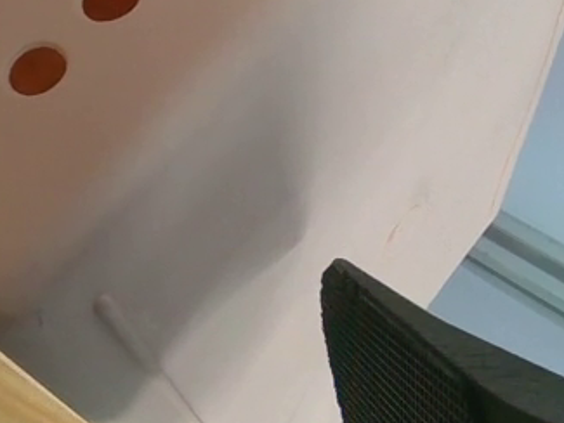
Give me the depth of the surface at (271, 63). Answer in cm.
10.2 centimeters

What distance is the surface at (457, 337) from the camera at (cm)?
10.7 centimeters

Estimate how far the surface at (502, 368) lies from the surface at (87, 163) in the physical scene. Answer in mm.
55 millimeters

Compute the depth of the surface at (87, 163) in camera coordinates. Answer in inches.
3.4 inches

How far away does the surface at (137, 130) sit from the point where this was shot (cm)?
9.0 centimeters

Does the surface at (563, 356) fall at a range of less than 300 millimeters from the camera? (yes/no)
No

